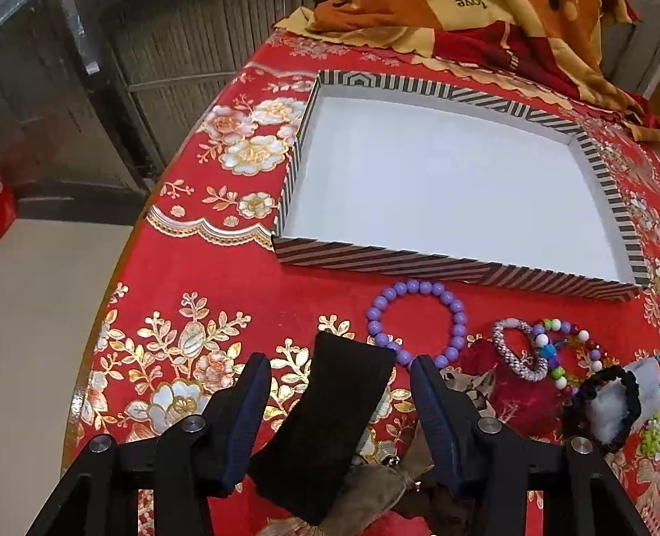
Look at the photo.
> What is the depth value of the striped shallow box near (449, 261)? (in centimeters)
About 20.1 centimeters from the camera.
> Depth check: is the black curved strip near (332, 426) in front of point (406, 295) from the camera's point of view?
Yes
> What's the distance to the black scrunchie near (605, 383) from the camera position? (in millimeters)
About 166 millimeters.
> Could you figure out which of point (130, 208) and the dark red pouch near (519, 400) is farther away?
Point (130, 208), by depth.
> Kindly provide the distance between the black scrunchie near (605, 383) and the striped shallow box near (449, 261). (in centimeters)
About 15.6 centimeters, straight-line.
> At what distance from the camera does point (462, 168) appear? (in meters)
0.287 meters from the camera.
